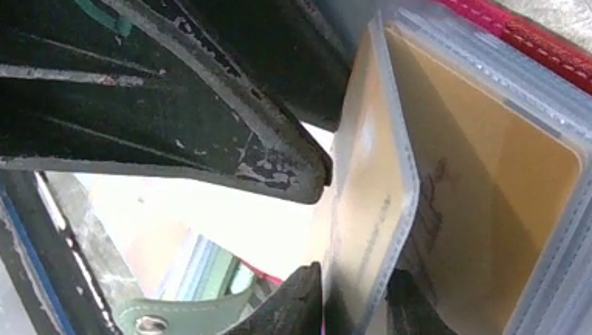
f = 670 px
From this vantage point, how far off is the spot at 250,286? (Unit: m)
0.227 meters
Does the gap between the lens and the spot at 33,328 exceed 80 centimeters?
Nope
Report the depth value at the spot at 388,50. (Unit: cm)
13.5 centimeters
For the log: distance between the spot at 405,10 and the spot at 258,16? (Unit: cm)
3.3 centimeters
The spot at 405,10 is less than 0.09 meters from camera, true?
Nope
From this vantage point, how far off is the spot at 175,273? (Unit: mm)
243 millimeters
